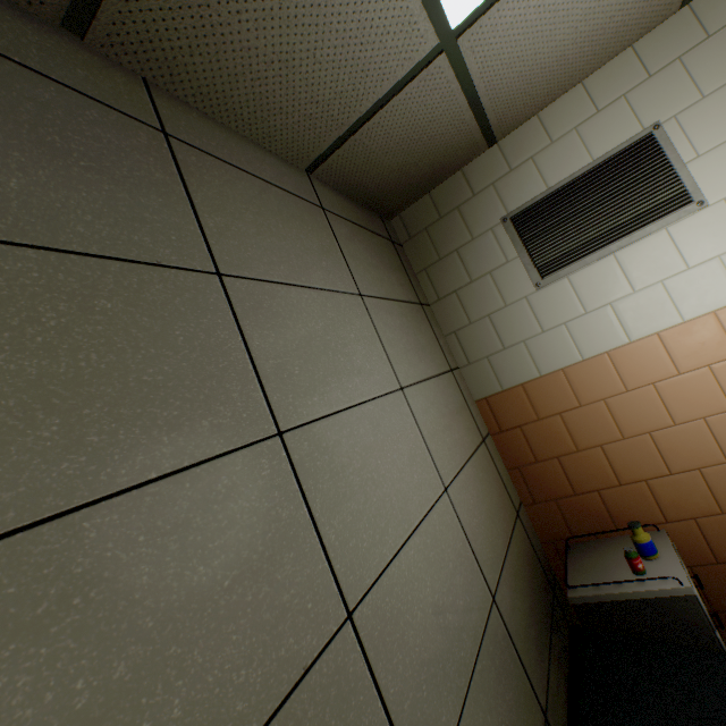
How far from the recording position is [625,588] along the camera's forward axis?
167 centimetres

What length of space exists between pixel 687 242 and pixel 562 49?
3.79ft

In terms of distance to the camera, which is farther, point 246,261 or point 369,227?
point 369,227

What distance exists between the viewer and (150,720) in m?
0.54

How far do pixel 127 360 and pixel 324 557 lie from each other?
2.16 ft

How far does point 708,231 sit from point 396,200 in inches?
66.8

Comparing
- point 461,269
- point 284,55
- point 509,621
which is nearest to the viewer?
point 284,55

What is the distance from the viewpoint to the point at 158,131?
1.08 metres

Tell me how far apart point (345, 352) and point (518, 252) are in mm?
1508

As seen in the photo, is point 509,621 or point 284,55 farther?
point 509,621

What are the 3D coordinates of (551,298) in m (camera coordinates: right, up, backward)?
(1.16, 0.39, -2.22)

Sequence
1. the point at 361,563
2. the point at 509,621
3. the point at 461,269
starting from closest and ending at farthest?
1. the point at 361,563
2. the point at 509,621
3. the point at 461,269

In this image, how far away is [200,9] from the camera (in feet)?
3.37

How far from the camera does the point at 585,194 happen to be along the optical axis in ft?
6.83

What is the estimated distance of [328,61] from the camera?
1325 mm

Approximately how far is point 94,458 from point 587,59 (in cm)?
269

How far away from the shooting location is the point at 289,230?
4.79ft

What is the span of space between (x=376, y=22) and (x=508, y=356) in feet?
6.03

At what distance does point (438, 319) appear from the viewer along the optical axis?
2.59m

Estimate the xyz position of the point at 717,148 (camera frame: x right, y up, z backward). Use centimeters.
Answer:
(177, 107, -181)

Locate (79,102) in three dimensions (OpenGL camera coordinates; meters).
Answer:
(-0.70, 0.65, -0.90)

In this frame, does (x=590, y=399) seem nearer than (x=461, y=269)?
Yes

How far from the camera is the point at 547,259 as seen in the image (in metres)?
2.21
